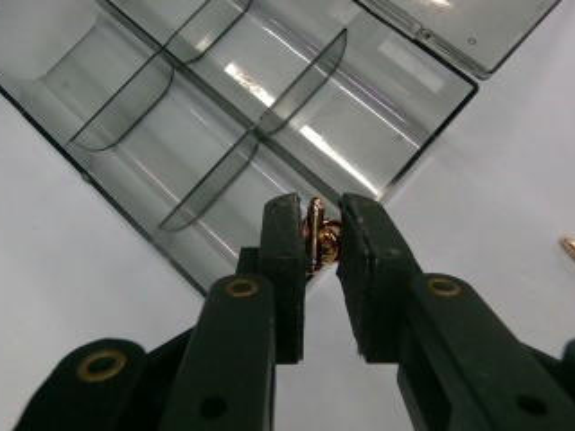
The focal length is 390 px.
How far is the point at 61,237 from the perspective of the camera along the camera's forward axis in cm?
19.6

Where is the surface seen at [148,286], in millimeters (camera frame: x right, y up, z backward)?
(-66, -34, -186)

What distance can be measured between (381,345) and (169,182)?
0.469 ft

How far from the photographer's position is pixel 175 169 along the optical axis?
0.629 feet

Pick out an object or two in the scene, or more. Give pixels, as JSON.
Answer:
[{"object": "small gold cufflink", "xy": [322, 243]}]

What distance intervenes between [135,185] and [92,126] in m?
0.041

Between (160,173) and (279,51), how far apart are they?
0.085 meters

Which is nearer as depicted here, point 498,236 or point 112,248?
point 498,236

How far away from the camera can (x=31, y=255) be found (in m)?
0.197

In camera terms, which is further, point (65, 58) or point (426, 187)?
point (65, 58)

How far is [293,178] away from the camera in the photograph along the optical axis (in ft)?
0.601

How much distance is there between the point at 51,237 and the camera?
0.646ft

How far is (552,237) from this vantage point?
16.8 centimetres

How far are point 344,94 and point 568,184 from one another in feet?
0.361

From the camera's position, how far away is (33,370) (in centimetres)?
18.6

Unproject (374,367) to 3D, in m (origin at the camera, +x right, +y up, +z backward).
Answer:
(0.038, -0.066, -0.167)

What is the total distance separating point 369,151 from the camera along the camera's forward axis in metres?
0.182

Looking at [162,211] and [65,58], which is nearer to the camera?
[162,211]
